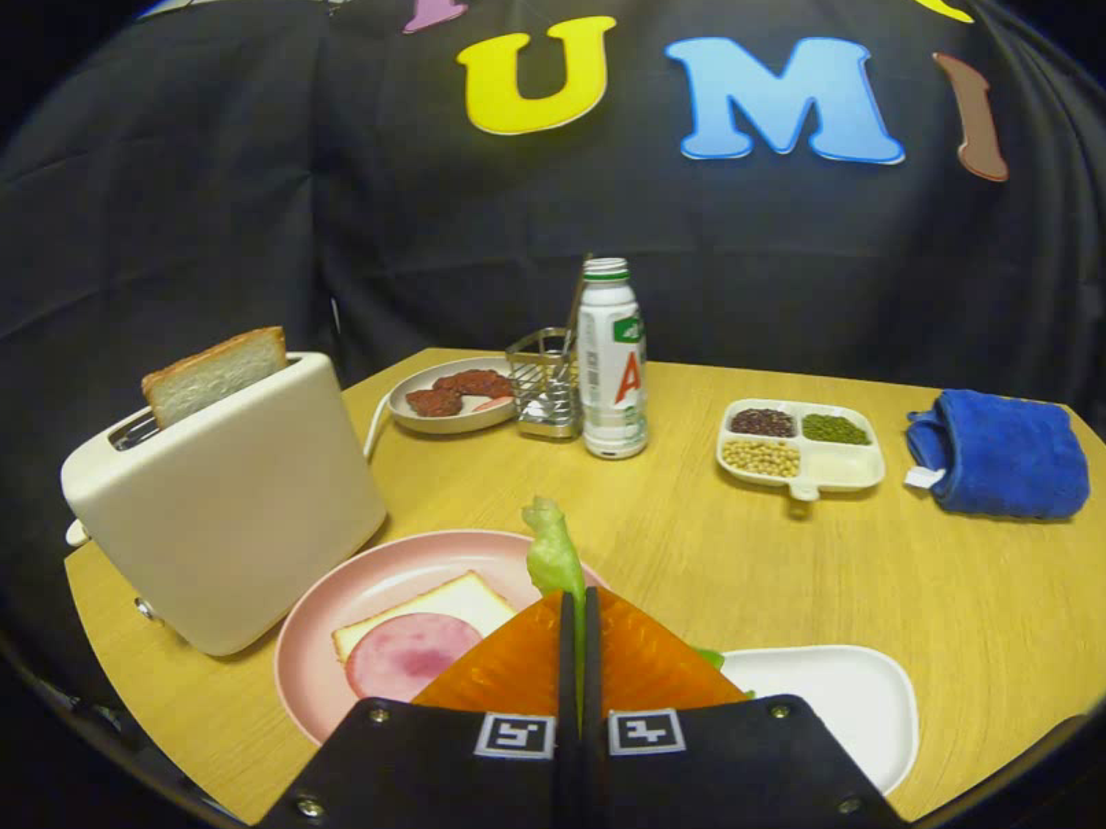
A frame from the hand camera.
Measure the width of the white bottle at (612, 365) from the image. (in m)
0.060 m.

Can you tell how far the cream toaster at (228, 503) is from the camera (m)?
0.192 m.

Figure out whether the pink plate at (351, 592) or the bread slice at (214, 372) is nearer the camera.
The bread slice.

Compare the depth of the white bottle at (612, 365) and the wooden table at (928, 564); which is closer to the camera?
The wooden table.

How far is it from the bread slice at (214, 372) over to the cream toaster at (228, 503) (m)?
0.092 m.

